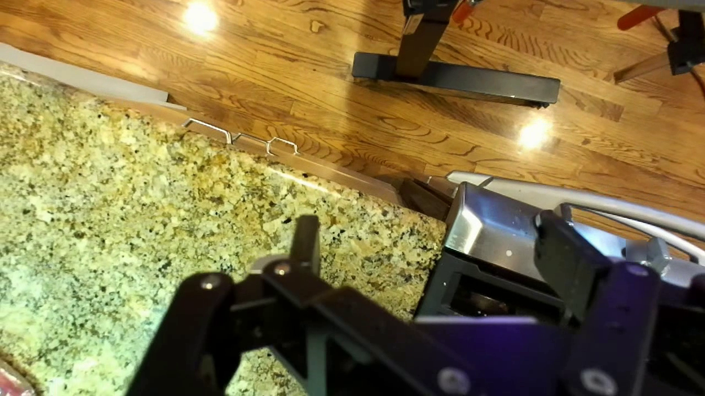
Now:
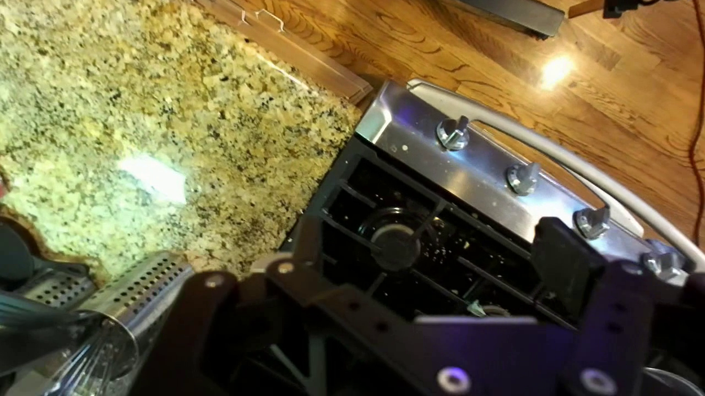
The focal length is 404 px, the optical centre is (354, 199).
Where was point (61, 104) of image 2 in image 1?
[103, 288]
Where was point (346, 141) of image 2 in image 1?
[436, 259]
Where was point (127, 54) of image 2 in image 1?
[175, 217]
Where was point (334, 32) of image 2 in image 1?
[340, 143]
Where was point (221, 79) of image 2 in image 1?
[283, 222]
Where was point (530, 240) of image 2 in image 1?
hidden
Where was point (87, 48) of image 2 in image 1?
[129, 220]
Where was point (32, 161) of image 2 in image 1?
[70, 362]
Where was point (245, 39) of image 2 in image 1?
[304, 174]
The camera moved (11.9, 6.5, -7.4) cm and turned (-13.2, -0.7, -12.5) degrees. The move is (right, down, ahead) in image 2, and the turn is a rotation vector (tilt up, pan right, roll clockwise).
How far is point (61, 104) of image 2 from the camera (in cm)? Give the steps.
Same point in image 1: (103, 288)
Lens distortion: small
Corrected for the turn = (103, 288) rotated by (13.2, 0.7, 12.5) degrees = (109, 139)
Disparity in x = 109 − 61 = 48 px
Pixels from centre = 109 − 354 = -245 px
Depth = (focal length × move right − pixels from centre × move ahead) ÷ disparity = (404 × 11.9 − (-245) × (-7.4)) ÷ 48 = (4807.6 − 1813) ÷ 48 = 2994.6 ÷ 48 = 62.4 cm
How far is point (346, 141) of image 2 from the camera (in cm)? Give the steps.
Same point in image 1: (436, 259)
Lens distortion: small
Corrected for the turn = (436, 259) rotated by (13.2, 0.7, 12.5) degrees = (435, 183)
Disparity in x = 435 − 346 = 89 px
Pixels from centre = 435 − 354 = 81 px
Depth = (focal length × move right − pixels from centre × move ahead) ÷ disparity = (404 × 11.9 − 81 × (-7.4)) ÷ 89 = (4807.6 − (-599.4)) ÷ 89 = 5407 ÷ 89 = 60.8 cm
